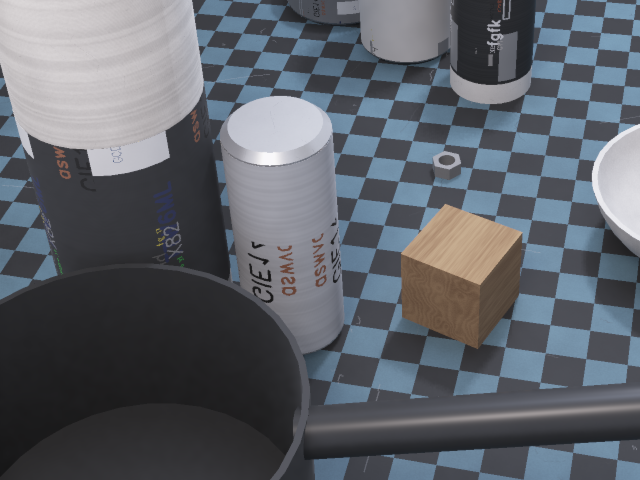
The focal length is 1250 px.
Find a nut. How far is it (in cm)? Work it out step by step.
Position in the image: (446, 165)
Endpoints: (433, 165), (460, 165)
Size in pixels = 460 - 433 = 27 px
True size ≈ 1.6 cm
Depth = focal length * true size / size in pixels = 1250 * 1.6 / 27 = 74.1 cm
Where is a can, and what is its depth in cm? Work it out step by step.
Position in the image: (286, 213)
Endpoints: (233, 229), (337, 222)
Size in pixels = sqrt((337 - 233)^2 + (229 - 222)^2) = 104 px
True size ≈ 5.1 cm
Depth = focal length * true size / size in pixels = 1250 * 5.1 / 104 = 61.3 cm
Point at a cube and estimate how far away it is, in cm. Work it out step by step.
Position in the image: (461, 275)
Endpoints: (436, 331), (483, 218)
Size in pixels = sqrt((483 - 436)^2 + (331 - 218)^2) = 122 px
True size ≈ 6.5 cm
Depth = focal length * true size / size in pixels = 1250 * 6.5 / 122 = 66.6 cm
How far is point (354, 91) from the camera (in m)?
0.835
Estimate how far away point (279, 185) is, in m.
0.576
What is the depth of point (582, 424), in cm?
47.1
